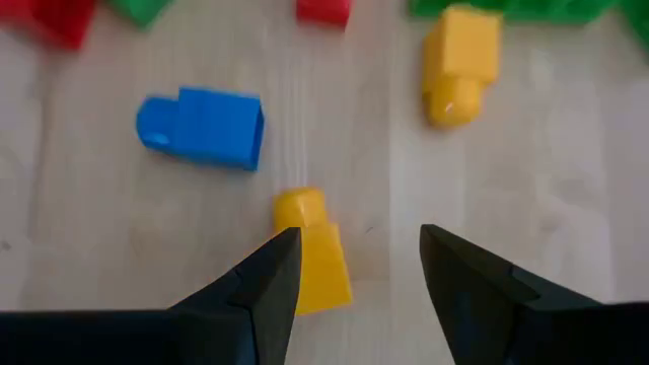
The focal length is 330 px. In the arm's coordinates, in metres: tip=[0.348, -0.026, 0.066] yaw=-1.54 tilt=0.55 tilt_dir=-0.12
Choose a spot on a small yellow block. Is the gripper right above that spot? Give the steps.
Small yellow block: at (462, 40)
Going straight down, the gripper lands at: (341, 240)
Offset right in the picture ≈ 0.064 m
Offset up in the picture ≈ 0.104 m
Picture right, in the arm's axes = (cos(yaw), sin(yaw)) = (cos(-1.54), sin(-1.54)) = (0.031, -1.000)
Picture up, in the arm's axes = (-sin(yaw), cos(yaw)) = (1.000, 0.031)
Move = offset right · picture right + offset up · picture up = 0.064 · (0.031, -1.000) + 0.104 · (1.000, 0.031) = (0.106, -0.061) m
New position = tip + move = (0.348, -0.026) + (0.106, -0.061) = (0.454, -0.087) m
Distance to move = √(0.106² + (-0.061)²) = 0.122 m
Lined up (within 0.02 m)? 0.122 ≥ 0.02, so no
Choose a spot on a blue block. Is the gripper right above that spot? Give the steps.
Blue block: at (204, 127)
Going straight down, the gripper lands at: (341, 240)
Offset right in the picture ≈ -0.062 m
Offset up in the picture ≈ 0.050 m
Picture right, in the arm's axes = (cos(yaw), sin(yaw)) = (cos(-1.54), sin(-1.54)) = (0.031, -1.000)
Picture up, in the arm's axes = (-sin(yaw), cos(yaw)) = (1.000, 0.031)
Move = offset right · picture right + offset up · picture up = -0.062 · (0.031, -1.000) + 0.050 · (1.000, 0.031) = (0.048, 0.064) m
New position = tip + move = (0.348, -0.026) + (0.048, 0.064) = (0.396, 0.038) m
Distance to move = √(0.048² + 0.064²) = 0.080 m
Lined up (within 0.02 m)? 0.080 ≥ 0.02, so no
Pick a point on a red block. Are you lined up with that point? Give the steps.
Red block: at (328, 15)
Going straight down, the gripper lands at: (341, 240)
Offset right in the picture ≈ -0.005 m
Offset up in the picture ≈ 0.127 m
Picture right, in the arm's axes = (cos(yaw), sin(yaw)) = (cos(-1.54), sin(-1.54)) = (0.031, -1.000)
Picture up, in the arm's axes = (-sin(yaw), cos(yaw)) = (1.000, 0.031)
Move = offset right · picture right + offset up · picture up = -0.005 · (0.031, -1.000) + 0.127 · (1.000, 0.031) = (0.127, 0.009) m
New position = tip + move = (0.348, -0.026) + (0.127, 0.009) = (0.475, -0.017) m
Distance to move = √(0.127² + 0.009²) = 0.127 m
Lined up (within 0.02 m)? 0.127 ≥ 0.02, so no
